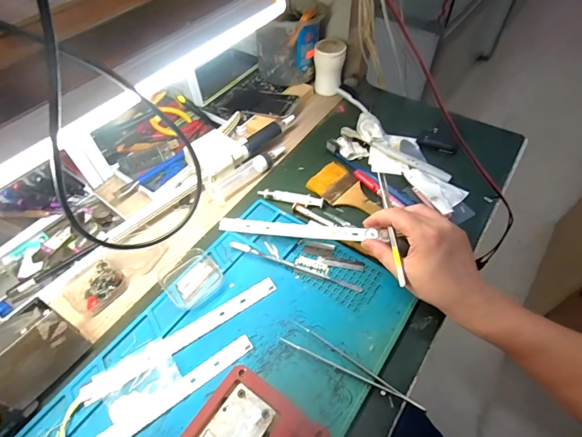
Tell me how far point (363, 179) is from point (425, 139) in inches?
5.51

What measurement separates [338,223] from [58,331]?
13.08 inches

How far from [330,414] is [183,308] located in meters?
0.193

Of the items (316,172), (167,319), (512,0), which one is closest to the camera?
(167,319)

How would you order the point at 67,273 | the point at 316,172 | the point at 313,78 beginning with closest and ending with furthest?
the point at 67,273 < the point at 316,172 < the point at 313,78

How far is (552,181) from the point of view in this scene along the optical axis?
5.558 feet

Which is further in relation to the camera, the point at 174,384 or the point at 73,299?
the point at 73,299

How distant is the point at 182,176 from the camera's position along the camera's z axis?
1.751 feet

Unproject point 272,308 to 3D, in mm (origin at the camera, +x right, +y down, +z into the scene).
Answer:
(-21, 104, 405)

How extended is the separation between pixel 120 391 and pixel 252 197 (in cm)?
28.0

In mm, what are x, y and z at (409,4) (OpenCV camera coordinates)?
(358, -647, 1071)

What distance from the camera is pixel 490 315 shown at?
0.343 m

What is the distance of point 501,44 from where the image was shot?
209.9cm

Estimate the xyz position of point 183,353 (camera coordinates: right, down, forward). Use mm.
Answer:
(-113, 142, 373)

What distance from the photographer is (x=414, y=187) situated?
19.82 inches

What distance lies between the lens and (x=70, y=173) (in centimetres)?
52.5

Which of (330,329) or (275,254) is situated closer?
(330,329)

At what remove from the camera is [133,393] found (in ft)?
1.153

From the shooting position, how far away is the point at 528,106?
1.657 meters

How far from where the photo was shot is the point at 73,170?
1.720 ft

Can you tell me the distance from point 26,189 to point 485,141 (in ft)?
2.377

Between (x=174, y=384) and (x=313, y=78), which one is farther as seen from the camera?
(x=313, y=78)

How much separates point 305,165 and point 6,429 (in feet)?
1.488
